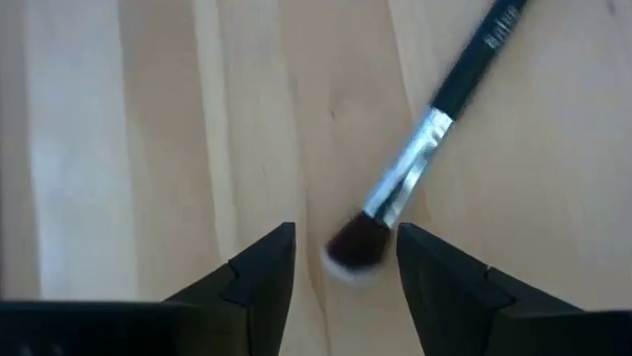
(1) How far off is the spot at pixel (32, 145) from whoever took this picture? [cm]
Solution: about 20 cm
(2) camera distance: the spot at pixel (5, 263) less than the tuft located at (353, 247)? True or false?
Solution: false
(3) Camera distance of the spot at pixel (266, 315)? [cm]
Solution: about 6 cm
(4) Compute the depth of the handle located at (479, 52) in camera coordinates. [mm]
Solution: about 126 mm
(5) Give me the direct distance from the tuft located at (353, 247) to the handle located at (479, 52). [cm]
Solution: about 9 cm
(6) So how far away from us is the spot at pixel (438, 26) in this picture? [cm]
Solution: about 13 cm
